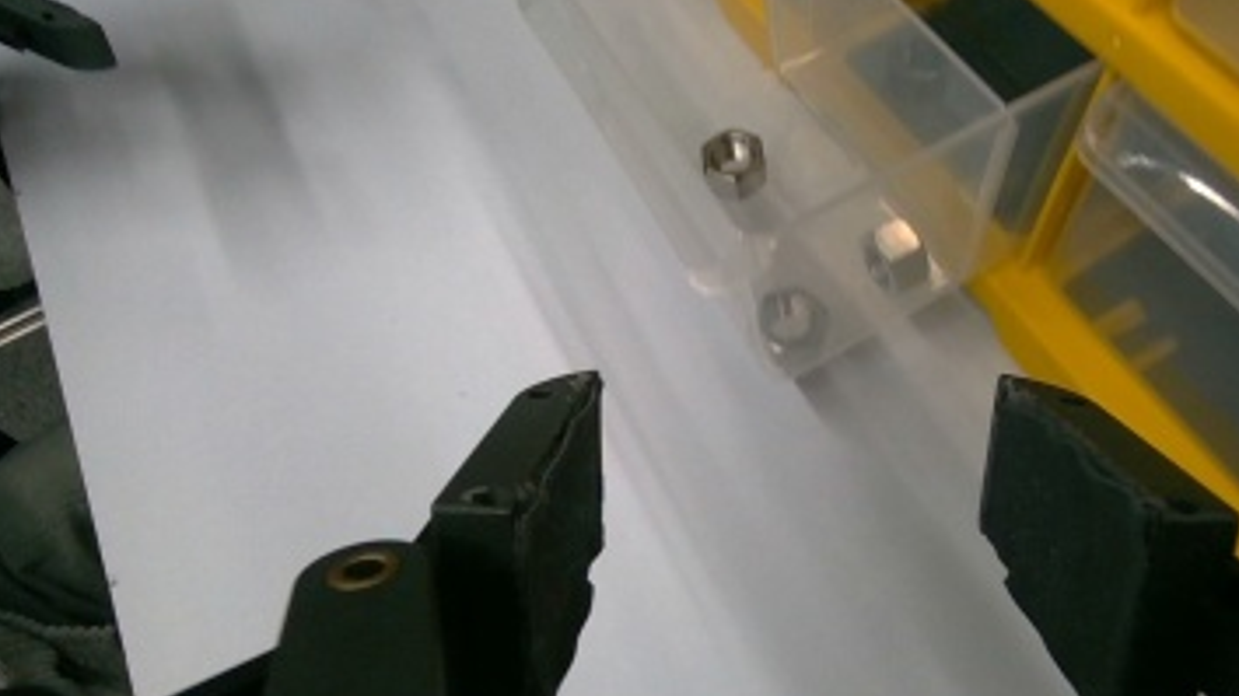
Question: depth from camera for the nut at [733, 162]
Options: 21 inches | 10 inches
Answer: 10 inches

